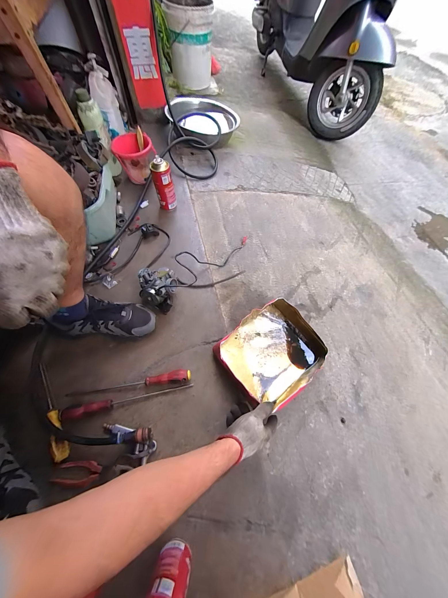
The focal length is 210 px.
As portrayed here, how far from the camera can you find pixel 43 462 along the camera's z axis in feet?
1.603

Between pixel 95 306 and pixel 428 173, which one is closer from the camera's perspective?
pixel 95 306

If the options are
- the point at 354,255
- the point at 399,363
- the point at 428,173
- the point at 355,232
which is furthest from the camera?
the point at 428,173

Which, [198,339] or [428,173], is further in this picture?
[428,173]

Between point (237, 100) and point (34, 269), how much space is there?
2.288 meters

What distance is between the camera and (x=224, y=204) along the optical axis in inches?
36.26

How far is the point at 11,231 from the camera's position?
6.89 inches

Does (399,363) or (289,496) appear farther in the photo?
(399,363)

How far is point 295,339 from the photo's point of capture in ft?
2.187

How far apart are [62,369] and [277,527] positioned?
25.38 inches

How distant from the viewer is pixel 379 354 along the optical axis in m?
0.710

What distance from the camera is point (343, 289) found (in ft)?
2.668

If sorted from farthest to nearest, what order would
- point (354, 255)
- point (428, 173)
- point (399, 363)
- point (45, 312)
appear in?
point (428, 173) > point (354, 255) > point (399, 363) > point (45, 312)

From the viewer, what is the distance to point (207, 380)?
566 millimetres

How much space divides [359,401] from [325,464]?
0.196m

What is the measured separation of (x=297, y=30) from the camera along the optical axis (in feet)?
5.337

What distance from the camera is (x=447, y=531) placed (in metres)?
0.510

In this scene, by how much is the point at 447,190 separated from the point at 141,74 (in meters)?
1.942

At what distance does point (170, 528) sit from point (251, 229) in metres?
0.902

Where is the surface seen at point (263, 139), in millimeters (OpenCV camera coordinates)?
(248, -999, 1343)

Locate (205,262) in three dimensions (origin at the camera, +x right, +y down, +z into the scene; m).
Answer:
(-0.062, -0.122, 0.725)

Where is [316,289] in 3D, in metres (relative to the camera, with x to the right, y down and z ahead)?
(0.339, -0.035, 0.782)

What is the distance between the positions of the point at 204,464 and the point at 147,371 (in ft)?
1.015
